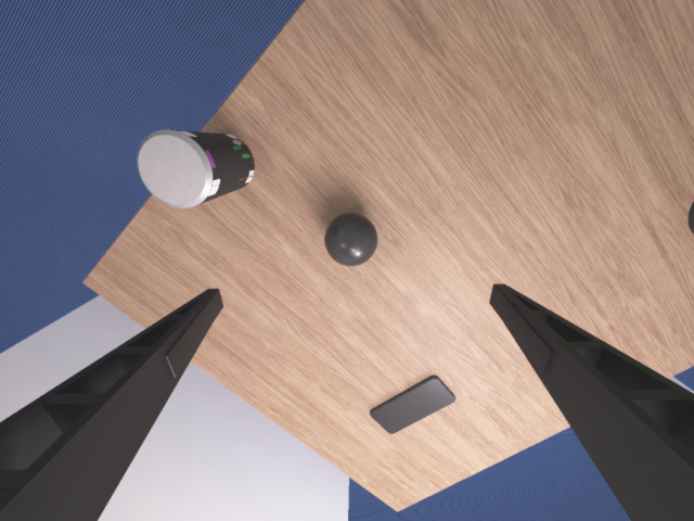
- Guess how far the can at (193, 166) is from the lens. Give it in cm. Tell me briefly.
- 24.7 centimetres from the camera.
- Guess how far the spot at pixel (170, 62) is from the lens. Give it in cm. Tell me briefly.
- 101.7 centimetres from the camera.
- Guess how far the phone at (412, 404) is from the lens. Give it in cm. Tell me briefly.
- 49.4 centimetres from the camera.
- Guess how far the spot at pixel (195, 396) is from the lens. Give it in cm. Tell me briefly.
- 61.8 centimetres from the camera.
- Guess how far the ball at (350, 239) is from the lens. Give it in cm. Tell me briefly.
- 32.7 centimetres from the camera.
- Guess how far the spot at pixel (91, 330) is from the lens. Give it in cm. Tell me briefly.
- 54.8 centimetres from the camera.
